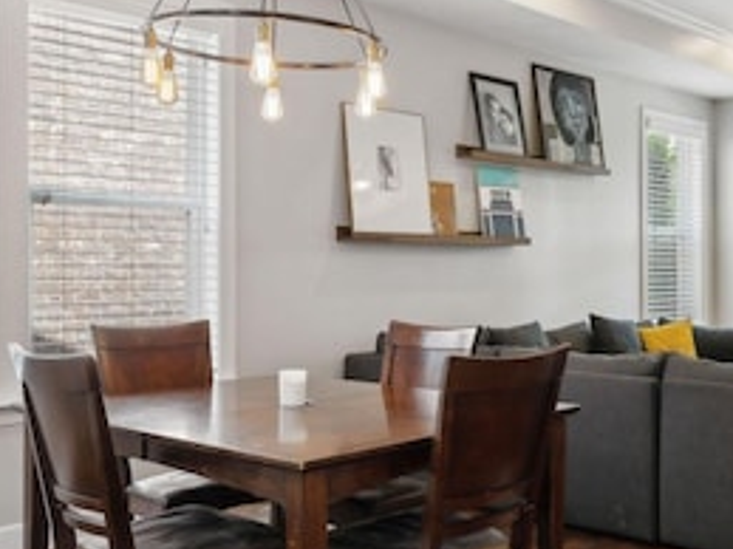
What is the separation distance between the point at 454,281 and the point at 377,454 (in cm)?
348

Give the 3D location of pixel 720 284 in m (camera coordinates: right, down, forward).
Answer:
(2.96, 0.09, 7.64)

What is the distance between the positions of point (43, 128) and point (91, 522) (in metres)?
2.16

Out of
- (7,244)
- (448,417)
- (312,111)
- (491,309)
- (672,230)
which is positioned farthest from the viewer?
(672,230)

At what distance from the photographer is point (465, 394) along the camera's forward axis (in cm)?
230

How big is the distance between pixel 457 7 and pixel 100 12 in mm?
1834

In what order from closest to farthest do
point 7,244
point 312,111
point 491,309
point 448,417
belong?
point 448,417
point 7,244
point 312,111
point 491,309

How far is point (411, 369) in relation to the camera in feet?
11.5

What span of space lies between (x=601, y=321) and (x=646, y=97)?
227 cm

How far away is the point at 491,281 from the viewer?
5935 millimetres

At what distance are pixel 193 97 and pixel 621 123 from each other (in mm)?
3344

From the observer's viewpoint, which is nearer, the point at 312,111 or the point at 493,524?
the point at 493,524

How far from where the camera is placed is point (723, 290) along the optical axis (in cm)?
762

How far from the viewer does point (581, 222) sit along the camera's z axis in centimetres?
647

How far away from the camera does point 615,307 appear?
6.74 meters

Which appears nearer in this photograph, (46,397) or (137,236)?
(46,397)

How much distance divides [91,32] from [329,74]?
3.98 feet

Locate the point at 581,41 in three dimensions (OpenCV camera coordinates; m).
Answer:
(1.33, -1.44, 5.77)

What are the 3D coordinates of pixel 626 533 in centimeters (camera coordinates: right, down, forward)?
(109, 109, 389)

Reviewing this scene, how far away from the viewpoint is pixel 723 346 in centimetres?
577

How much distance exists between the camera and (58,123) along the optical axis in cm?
426

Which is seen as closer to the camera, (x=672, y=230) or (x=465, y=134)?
(x=465, y=134)

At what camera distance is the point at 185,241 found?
466 cm
